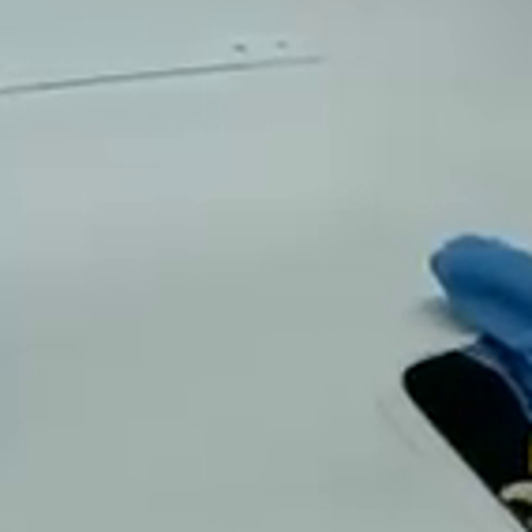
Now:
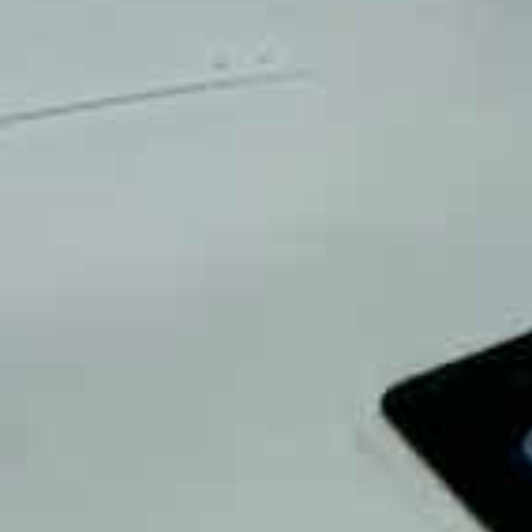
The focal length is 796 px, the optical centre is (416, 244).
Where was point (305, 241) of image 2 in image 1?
[325, 221]
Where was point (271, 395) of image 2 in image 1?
[290, 367]
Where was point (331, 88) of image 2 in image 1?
[351, 76]
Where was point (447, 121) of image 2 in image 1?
[465, 115]
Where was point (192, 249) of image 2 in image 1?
[212, 222]
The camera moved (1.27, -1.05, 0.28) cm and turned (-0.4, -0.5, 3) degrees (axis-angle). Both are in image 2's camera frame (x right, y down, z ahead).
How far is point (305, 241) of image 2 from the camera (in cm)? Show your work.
In image 1: (325, 221)
Lens distortion: small
With the camera's turn undone = (325, 221) rotated by (0.4, 0.5, -3) degrees = (331, 220)
Parallax in x = 331 - 305 = 26 px
Pixels from centre = 331 - 416 = -85 px
Depth = (focal length * move right - pixels from centre * move ahead) / parallax = (796 * 1.27 - (-85) * 0.28) / 26 = (1010.92 - (-23.8)) / 26 = 1034.72 / 26 = 39.8 cm
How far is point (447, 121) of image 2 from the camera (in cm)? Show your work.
In image 1: (465, 115)
Lens distortion: small
With the camera's turn undone = (465, 115) rotated by (0.4, 0.5, -3) degrees = (465, 107)
Parallax in x = 465 - 447 = 18 px
Pixels from centre = 465 - 416 = 49 px
Depth = (focal length * move right - pixels from centre * move ahead) / parallax = (796 * 1.27 - 49 * 0.28) / 18 = (1010.92 - 13.72) / 18 = 997.2 / 18 = 55.4 cm
